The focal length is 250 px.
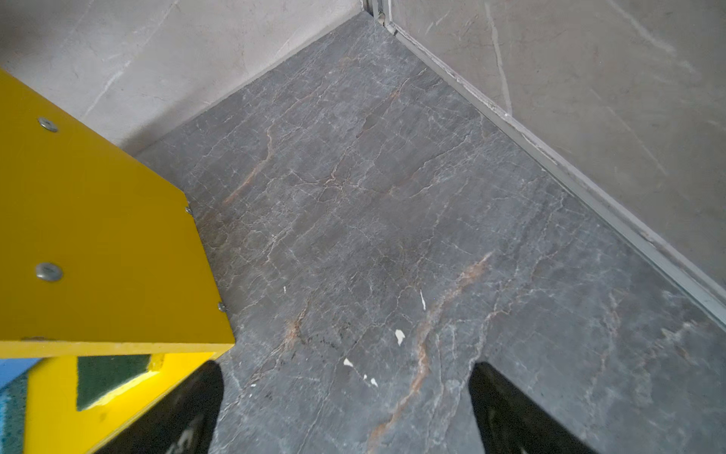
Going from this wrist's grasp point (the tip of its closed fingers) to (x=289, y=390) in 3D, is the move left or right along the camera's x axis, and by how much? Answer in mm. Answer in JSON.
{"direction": "left", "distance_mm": 47}

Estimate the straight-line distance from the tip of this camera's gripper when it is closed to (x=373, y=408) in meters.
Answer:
0.129

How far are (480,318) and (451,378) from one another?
4.7 centimetres

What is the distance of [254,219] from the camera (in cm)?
28.6

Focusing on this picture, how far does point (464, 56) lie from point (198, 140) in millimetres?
372

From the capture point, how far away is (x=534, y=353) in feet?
0.599

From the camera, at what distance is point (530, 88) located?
27.0cm

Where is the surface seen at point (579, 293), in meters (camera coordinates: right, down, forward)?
(0.173, 0.046, 0.190)

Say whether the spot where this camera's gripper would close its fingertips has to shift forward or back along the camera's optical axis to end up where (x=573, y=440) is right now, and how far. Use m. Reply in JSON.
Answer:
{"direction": "back", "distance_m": 0.036}

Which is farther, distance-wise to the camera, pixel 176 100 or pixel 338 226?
pixel 176 100

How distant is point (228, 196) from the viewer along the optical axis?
1.008 feet

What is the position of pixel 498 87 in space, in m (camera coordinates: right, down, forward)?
(0.181, -0.156, 0.304)

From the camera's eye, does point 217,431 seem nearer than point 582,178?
Yes

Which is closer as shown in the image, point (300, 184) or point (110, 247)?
point (110, 247)

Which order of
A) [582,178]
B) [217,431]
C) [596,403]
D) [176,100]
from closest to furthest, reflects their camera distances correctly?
1. [596,403]
2. [217,431]
3. [582,178]
4. [176,100]

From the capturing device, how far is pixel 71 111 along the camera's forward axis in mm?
335

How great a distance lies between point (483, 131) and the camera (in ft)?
0.847

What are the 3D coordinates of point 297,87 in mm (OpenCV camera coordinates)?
(-68, -180, 351)

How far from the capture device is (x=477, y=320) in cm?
19.9

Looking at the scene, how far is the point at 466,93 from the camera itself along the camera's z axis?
0.923 feet

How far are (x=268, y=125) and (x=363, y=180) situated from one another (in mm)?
160

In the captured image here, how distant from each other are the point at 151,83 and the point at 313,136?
9.82 inches

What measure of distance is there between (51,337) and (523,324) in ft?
0.911

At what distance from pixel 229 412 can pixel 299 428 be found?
0.212 ft

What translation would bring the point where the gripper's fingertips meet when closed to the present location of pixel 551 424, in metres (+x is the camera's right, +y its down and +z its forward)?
(0.052, -0.005, -0.032)

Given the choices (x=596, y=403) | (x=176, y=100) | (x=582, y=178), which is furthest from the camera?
(x=176, y=100)

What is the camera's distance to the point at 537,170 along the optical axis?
0.231 metres
